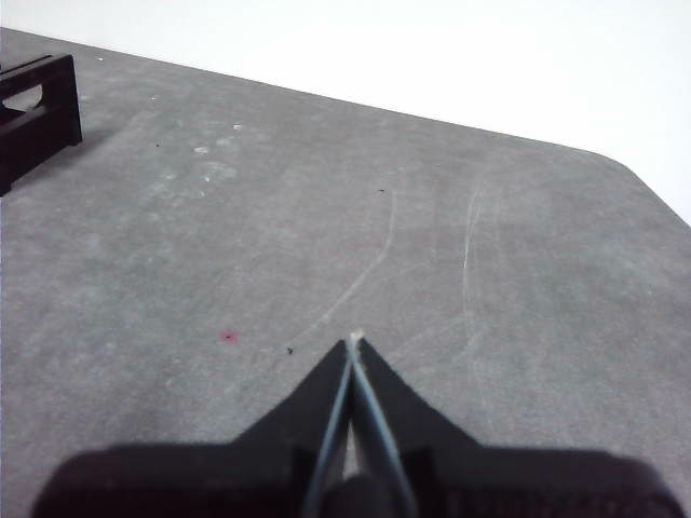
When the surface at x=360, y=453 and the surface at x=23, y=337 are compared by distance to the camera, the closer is the surface at x=360, y=453.
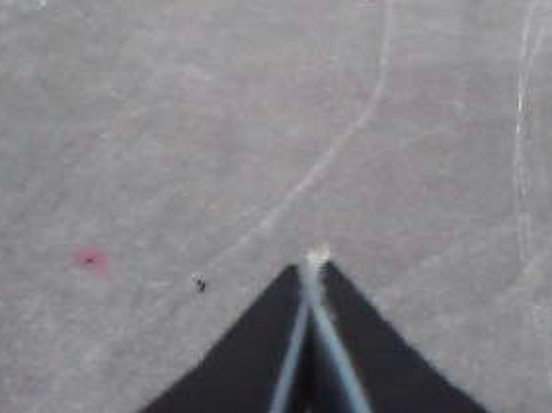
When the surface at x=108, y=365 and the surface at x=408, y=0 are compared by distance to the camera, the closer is the surface at x=108, y=365.
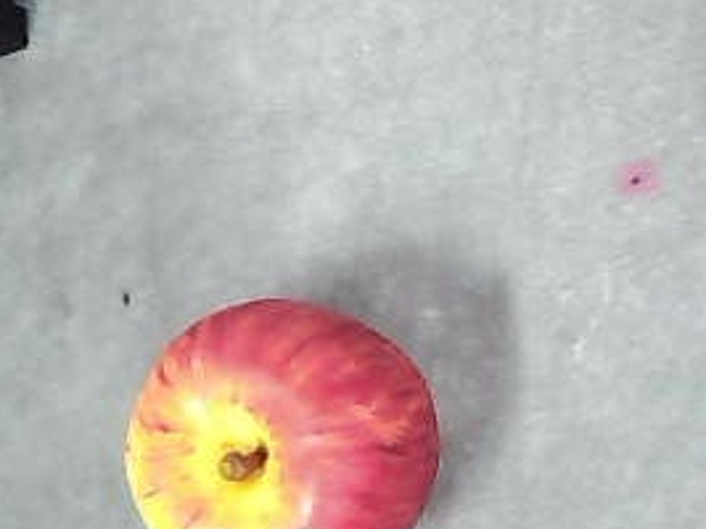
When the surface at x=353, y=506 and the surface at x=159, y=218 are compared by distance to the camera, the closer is the surface at x=353, y=506.
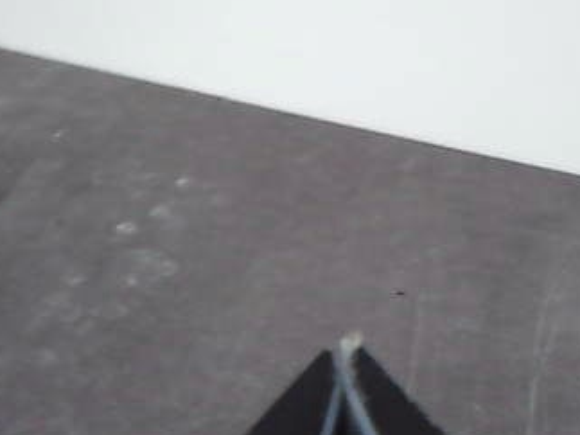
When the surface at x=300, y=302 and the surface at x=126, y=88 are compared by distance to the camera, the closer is the surface at x=300, y=302.
